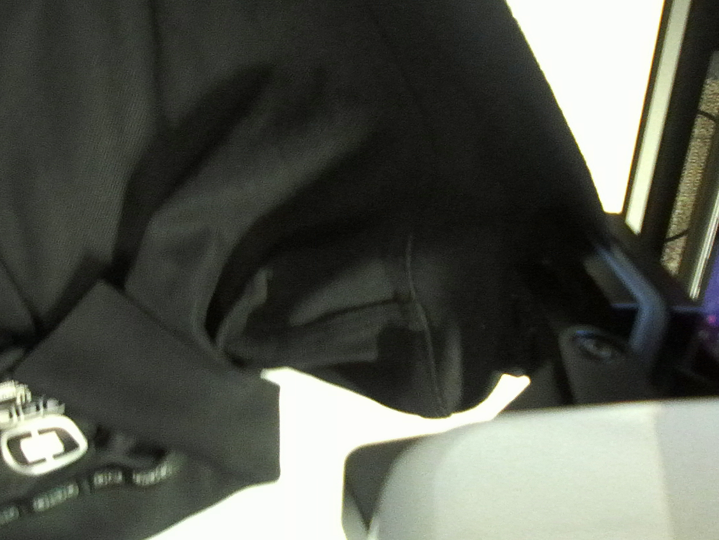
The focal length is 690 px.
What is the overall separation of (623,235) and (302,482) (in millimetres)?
225

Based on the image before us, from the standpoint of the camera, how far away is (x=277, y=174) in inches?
9.51

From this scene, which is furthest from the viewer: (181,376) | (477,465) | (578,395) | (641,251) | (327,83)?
(181,376)

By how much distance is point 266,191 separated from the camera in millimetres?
244

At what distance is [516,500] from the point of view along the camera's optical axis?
0.070 meters

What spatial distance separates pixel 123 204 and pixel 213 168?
0.127 ft

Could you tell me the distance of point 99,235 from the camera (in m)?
0.252

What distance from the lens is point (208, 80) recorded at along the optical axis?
0.775ft

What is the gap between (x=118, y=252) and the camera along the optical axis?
258 millimetres

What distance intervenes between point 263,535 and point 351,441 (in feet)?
0.233

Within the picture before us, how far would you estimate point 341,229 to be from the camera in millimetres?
246

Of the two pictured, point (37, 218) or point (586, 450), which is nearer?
point (586, 450)

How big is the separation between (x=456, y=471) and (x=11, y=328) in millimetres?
235

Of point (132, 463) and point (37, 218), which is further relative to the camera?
point (132, 463)

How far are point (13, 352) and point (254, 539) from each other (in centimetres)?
15.2

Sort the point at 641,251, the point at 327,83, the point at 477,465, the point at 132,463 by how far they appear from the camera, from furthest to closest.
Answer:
the point at 132,463 → the point at 327,83 → the point at 641,251 → the point at 477,465

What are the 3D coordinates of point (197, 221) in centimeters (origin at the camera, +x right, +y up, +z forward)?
(-6.0, 1.8, 25.0)

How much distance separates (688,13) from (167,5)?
178 millimetres

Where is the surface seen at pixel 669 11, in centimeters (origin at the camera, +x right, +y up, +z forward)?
(10.7, 9.0, 25.0)

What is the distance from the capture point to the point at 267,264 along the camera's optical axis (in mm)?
257

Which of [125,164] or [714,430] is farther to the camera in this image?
[125,164]

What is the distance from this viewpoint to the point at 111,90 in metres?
0.232

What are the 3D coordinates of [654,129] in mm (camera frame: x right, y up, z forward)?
(110, 53, 269)
